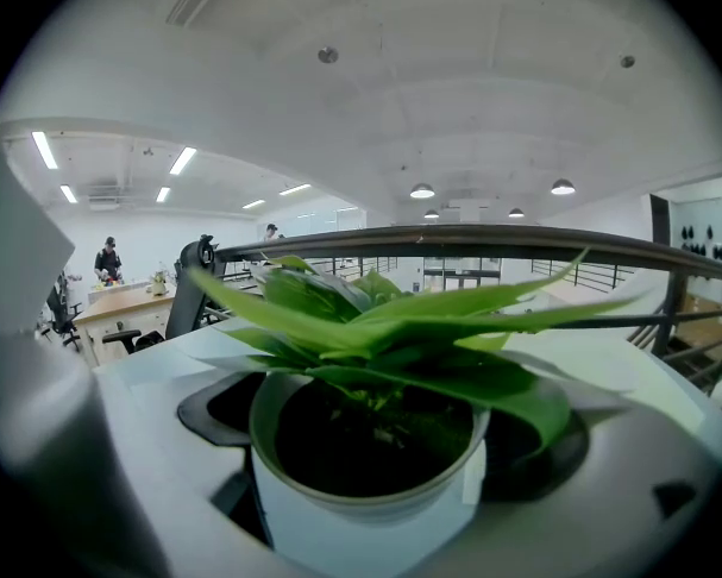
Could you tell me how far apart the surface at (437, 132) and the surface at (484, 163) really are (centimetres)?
Best guess: 169.5 centimetres.
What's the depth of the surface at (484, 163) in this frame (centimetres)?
It's 334.2 centimetres away.
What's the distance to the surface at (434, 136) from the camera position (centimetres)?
The surface at (434, 136) sits about 282.4 centimetres away.
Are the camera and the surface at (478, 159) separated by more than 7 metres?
No.
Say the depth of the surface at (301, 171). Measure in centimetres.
I'd say 244.2 centimetres.
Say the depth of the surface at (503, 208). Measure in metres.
Around 4.540 metres.
